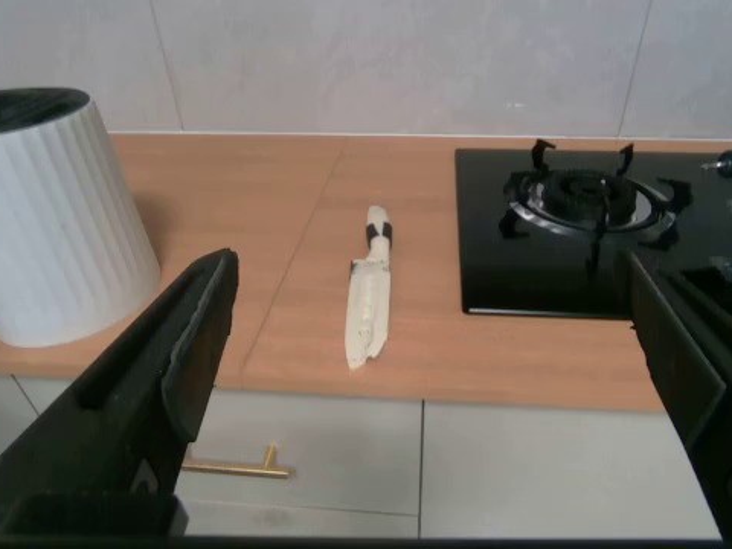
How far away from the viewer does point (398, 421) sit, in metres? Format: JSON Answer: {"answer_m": 0.445}
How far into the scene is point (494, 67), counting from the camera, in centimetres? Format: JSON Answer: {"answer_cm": 76.6}
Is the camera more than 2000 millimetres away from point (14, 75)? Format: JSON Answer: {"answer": false}
